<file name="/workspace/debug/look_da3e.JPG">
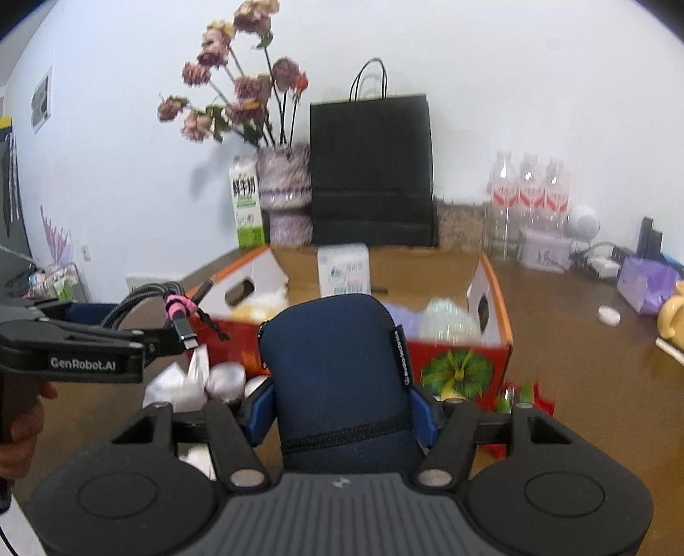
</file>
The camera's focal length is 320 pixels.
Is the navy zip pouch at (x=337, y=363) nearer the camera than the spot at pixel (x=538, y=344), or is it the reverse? navy zip pouch at (x=337, y=363)
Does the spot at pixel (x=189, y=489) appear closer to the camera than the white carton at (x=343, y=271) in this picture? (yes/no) Yes.
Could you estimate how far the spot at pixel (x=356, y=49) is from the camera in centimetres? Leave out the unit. 62.5
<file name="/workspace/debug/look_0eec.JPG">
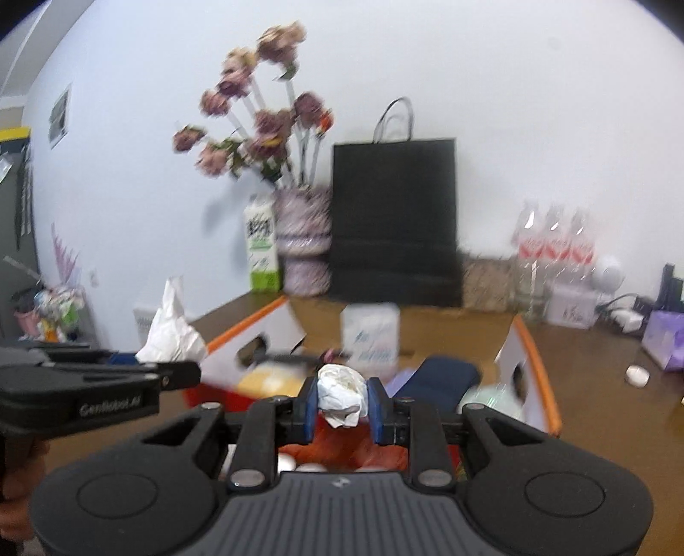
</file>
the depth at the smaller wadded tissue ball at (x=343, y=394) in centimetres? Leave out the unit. 12.6
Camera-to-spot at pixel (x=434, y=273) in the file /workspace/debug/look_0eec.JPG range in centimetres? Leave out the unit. 59.8
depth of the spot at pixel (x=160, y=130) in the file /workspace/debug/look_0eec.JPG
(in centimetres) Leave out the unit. 91.0
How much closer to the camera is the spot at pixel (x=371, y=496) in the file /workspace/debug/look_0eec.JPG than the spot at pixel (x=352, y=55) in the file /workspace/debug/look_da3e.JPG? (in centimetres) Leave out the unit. 58.6
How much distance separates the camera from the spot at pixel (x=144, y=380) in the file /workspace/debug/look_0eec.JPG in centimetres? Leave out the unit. 10.6
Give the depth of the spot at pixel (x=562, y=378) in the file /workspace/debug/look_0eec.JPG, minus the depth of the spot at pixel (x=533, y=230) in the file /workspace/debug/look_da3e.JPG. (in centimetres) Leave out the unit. -23.0
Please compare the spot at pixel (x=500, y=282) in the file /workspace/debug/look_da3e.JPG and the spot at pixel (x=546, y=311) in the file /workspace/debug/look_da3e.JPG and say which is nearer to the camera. spot at pixel (x=546, y=311) in the file /workspace/debug/look_da3e.JPG
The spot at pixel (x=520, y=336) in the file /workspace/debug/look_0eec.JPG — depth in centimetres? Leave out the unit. 32.6
